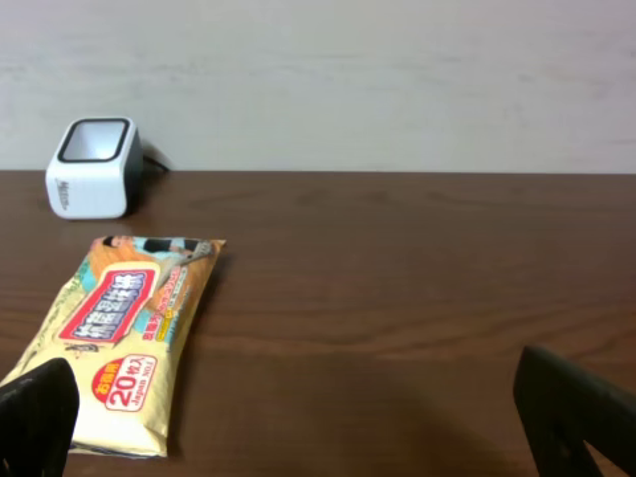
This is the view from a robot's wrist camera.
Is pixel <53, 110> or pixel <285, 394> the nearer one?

pixel <285, 394>

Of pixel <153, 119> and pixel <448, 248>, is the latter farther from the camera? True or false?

False

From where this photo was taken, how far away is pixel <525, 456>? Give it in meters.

0.254

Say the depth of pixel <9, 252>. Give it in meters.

0.418

